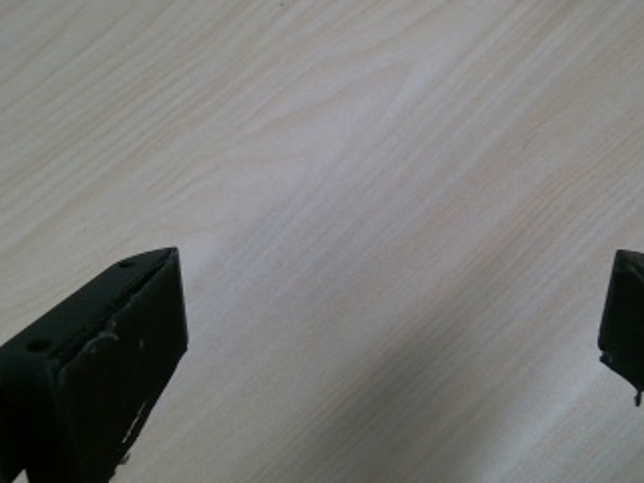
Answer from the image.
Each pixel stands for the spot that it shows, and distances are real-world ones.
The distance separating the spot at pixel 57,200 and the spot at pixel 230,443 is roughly 12.2 centimeters.
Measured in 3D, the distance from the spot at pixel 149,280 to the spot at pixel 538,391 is 12.3 centimeters.
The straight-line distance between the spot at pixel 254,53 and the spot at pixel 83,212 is 9.8 centimeters.
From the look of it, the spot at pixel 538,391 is 13.7 centimeters from the camera.
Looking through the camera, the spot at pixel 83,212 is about 18.4 centimeters away.
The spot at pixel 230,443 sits 14.8 centimeters from the camera.
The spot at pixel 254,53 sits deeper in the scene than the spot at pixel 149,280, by 11.5 centimeters.
